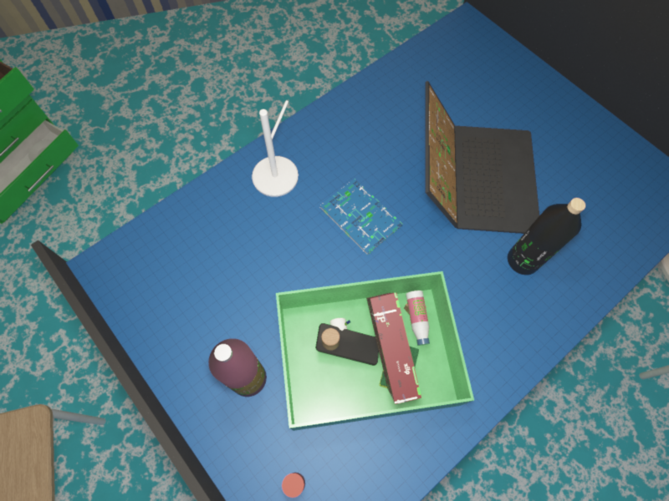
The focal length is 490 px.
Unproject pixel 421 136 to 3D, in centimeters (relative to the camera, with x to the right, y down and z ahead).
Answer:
(26.3, -34.4, 146.5)

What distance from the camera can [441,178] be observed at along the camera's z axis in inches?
50.04

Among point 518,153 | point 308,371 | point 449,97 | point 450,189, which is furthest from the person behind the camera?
point 449,97

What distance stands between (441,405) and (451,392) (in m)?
0.12

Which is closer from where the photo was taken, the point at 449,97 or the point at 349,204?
the point at 349,204

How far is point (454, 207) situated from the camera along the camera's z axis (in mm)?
1332

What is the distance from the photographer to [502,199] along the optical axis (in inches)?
53.87

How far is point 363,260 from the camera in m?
1.30

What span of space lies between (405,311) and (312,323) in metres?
0.24

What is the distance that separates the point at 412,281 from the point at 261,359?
16.45 inches

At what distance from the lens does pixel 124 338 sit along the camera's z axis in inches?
47.79

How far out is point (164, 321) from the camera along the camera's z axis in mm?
1232

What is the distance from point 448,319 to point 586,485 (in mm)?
1349

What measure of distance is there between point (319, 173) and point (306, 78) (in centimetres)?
155.8

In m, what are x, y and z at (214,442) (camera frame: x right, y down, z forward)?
(-0.276, 0.444, 1.121)

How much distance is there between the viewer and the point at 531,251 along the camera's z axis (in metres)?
1.18

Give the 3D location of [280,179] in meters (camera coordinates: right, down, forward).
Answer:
(-0.153, -0.203, 1.385)

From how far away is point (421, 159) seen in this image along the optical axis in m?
1.43

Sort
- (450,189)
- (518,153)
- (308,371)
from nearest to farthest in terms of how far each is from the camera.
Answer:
(308,371) → (450,189) → (518,153)

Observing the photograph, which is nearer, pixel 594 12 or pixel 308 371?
pixel 308 371

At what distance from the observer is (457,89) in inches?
60.53

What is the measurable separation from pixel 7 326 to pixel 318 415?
1.77 m
